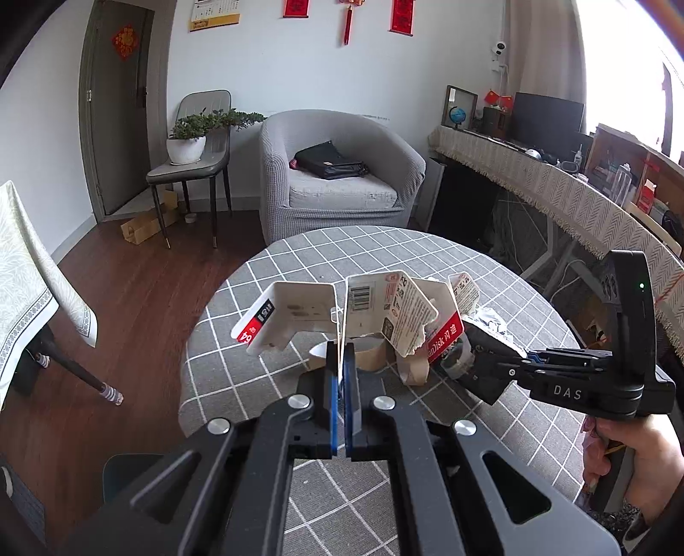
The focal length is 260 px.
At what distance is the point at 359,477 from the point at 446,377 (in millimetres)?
122

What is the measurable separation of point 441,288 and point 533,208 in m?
1.500

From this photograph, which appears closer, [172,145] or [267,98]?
[172,145]

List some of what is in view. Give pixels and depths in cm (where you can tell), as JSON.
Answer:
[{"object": "thin white torn card", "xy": [367, 306]}, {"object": "grey armchair", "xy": [342, 179], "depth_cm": 116.0}, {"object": "plant", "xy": [191, 128], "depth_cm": 91.0}]

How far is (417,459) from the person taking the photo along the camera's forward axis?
0.053 metres

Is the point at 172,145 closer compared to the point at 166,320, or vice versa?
the point at 166,320

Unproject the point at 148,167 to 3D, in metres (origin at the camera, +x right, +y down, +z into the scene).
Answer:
(-1.965, -1.186, 1.972)

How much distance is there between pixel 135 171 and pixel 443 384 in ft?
9.333

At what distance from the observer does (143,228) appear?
1234 millimetres

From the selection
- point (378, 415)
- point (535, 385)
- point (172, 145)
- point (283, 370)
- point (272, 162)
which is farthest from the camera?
point (172, 145)

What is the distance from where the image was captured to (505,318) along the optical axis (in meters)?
0.288

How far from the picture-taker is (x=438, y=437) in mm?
67

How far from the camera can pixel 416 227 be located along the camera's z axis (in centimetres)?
167.4

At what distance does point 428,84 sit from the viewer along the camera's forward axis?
1.229m

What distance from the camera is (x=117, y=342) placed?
724mm

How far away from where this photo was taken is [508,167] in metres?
0.884

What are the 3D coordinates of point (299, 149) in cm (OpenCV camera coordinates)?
(-21.6, -72.3, 128.0)

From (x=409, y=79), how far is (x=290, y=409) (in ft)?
5.807
